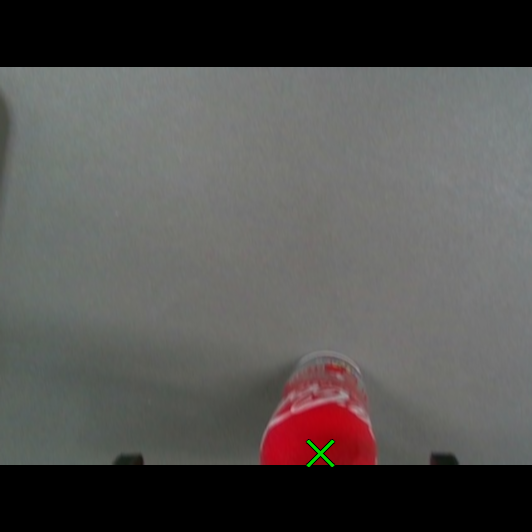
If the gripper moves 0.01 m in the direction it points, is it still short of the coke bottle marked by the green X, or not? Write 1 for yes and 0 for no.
1
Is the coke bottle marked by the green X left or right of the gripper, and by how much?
Right by 0.012 m
